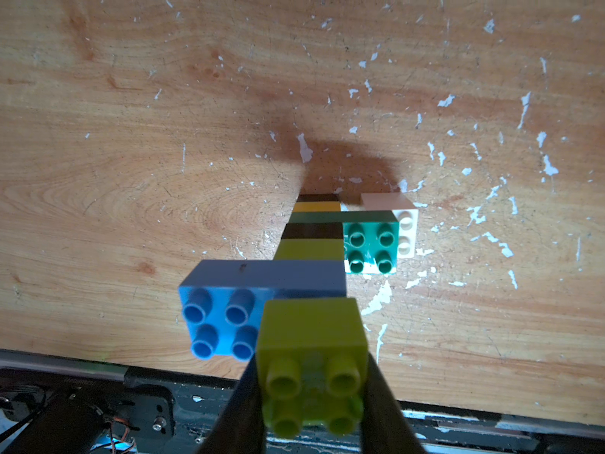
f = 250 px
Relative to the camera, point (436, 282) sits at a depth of 21.7 cm.
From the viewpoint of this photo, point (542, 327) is 22.6 cm away.
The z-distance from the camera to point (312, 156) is 18.7 cm.
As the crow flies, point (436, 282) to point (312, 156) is 14.7 cm.
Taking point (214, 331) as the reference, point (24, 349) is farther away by 19.1 cm.
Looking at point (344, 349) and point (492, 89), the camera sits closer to point (344, 349).
